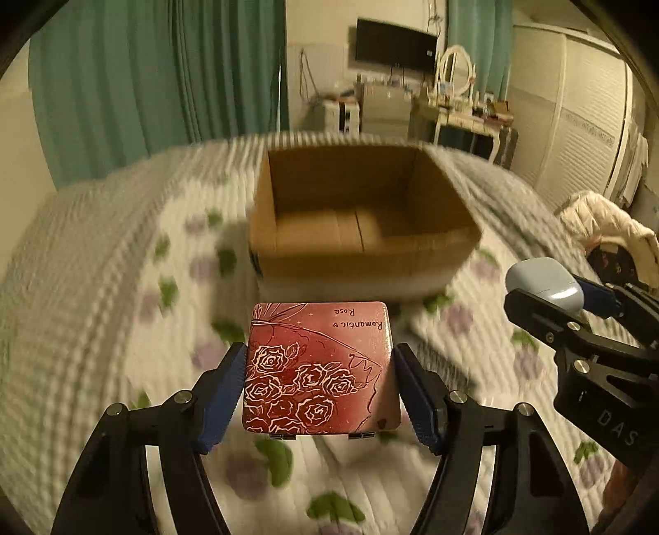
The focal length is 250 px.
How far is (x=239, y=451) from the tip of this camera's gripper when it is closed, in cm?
13.8

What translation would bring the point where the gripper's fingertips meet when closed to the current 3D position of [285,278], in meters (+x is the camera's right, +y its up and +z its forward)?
(-0.029, 0.037, 0.087)

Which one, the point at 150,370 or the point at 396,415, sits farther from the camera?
the point at 150,370

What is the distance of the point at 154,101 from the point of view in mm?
1124

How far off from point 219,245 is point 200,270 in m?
0.049

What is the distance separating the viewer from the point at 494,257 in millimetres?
319

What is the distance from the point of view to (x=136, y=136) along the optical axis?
1.008 meters

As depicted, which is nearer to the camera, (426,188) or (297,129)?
(426,188)

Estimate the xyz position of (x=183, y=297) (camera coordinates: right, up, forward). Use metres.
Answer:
(-0.159, -0.019, 0.264)

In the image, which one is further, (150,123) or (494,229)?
(150,123)

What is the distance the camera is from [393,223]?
0.364 m

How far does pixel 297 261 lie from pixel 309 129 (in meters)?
2.206

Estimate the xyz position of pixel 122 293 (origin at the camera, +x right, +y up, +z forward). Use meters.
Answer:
(-0.243, -0.014, 0.243)

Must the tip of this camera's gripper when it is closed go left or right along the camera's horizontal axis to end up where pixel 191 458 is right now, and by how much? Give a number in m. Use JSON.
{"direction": "left", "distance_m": 0.034}

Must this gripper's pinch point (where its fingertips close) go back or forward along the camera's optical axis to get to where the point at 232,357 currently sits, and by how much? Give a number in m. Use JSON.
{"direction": "back", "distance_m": 0.029}

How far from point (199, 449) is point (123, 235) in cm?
35.9

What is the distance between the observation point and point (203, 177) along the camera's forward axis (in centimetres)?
44.4

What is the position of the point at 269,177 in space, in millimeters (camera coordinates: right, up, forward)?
(-68, 138, 315)

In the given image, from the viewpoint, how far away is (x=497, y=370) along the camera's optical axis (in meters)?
0.223

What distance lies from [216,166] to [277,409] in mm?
525

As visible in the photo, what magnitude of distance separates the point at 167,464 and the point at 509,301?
0.158 meters

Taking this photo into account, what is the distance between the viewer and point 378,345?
0.380 feet

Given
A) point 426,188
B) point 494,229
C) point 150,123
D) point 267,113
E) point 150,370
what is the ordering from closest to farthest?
1. point 150,370
2. point 426,188
3. point 494,229
4. point 150,123
5. point 267,113

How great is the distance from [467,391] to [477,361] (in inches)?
1.56

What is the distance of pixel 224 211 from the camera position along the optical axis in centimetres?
37.5

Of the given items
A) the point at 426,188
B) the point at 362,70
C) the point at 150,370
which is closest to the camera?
the point at 150,370

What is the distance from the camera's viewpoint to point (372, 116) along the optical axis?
5.236 feet
